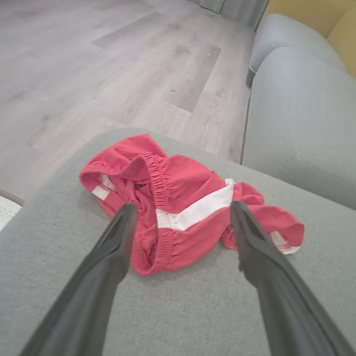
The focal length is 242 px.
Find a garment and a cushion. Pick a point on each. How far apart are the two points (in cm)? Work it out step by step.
Garment: pixel (172, 178), depth ≈ 26.8 cm
Cushion: pixel (162, 306), depth ≈ 24.5 cm
Gap in the image plane ≈ 13.2 cm
Depth gap = 26.8 - 24.5 = 2.3 cm
Straight-line distance = sqrt(gap in the image plane^2 + depth gap^2) = sqrt(13.2^2 + 2.3^2) = 13.4 cm
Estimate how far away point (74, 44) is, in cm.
136.5
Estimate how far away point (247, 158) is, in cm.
83.3
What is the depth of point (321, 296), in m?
0.297
